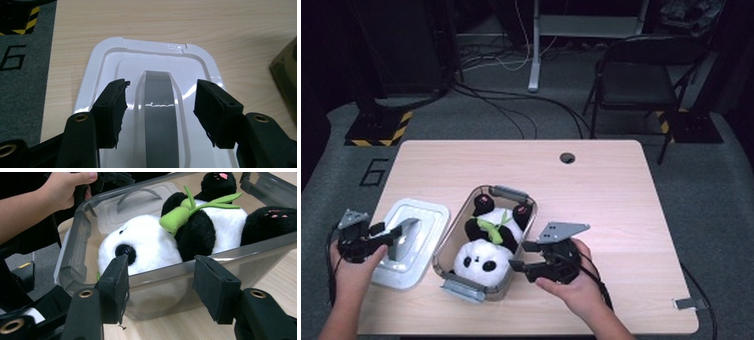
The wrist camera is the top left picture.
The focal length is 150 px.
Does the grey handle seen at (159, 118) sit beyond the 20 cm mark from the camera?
no

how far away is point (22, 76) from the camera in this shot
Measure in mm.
Roughly 832 mm from the viewpoint.

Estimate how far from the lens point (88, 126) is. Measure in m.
Close to 0.064 m.

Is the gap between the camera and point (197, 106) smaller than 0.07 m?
no

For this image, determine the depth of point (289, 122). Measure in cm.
Roughly 18.5 cm.

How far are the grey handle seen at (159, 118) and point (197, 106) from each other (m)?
Approximately 0.029 m.

